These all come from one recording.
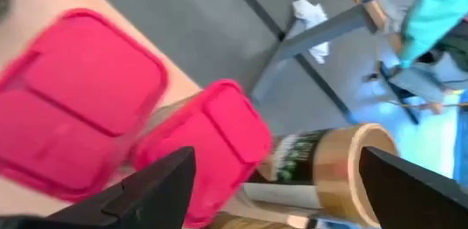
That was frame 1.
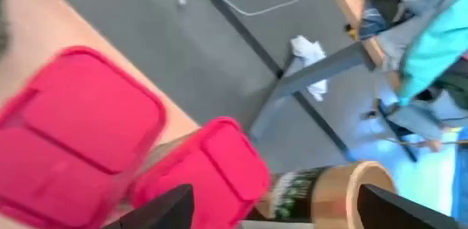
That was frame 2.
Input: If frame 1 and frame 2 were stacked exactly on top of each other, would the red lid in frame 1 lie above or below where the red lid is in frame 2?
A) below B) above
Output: B)
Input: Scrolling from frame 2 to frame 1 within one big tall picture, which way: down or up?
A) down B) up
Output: A)
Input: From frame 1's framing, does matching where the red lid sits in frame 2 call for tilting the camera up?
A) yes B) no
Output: A)
